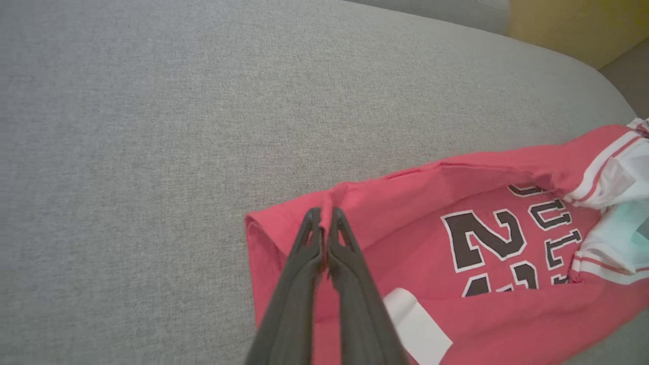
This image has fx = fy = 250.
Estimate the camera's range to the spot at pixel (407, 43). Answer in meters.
Roughly 0.276 meters from the viewpoint.
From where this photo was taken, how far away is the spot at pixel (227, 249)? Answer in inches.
I'd estimate 5.8 inches.
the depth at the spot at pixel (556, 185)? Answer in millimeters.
I'd estimate 214 millimeters.
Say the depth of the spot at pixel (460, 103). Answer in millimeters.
About 250 millimeters.
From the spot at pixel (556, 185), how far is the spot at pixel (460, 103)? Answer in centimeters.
11.6 centimeters
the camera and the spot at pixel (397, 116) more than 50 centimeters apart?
Nope
